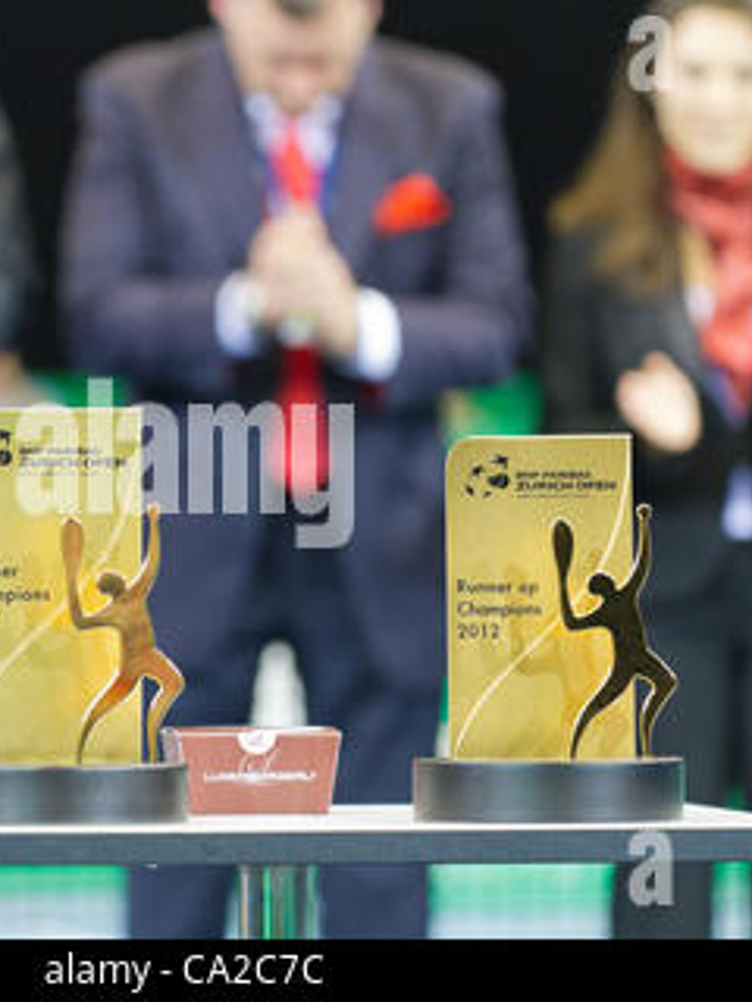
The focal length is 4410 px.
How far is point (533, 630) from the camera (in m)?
3.60
